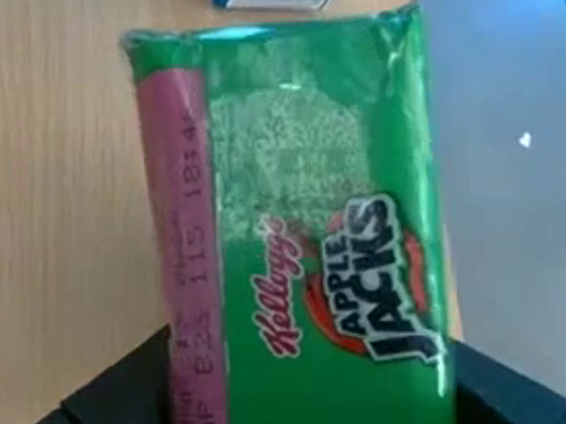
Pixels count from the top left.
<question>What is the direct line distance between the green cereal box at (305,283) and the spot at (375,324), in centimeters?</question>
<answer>0.9 centimeters</answer>
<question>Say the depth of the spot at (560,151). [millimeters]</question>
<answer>1752 millimeters</answer>
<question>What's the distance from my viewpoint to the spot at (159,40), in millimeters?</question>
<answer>85 millimeters</answer>
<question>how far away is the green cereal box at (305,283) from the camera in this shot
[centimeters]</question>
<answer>7.7 centimeters</answer>
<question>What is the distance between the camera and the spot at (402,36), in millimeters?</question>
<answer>85 millimeters</answer>
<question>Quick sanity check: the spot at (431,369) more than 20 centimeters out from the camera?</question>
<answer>no</answer>
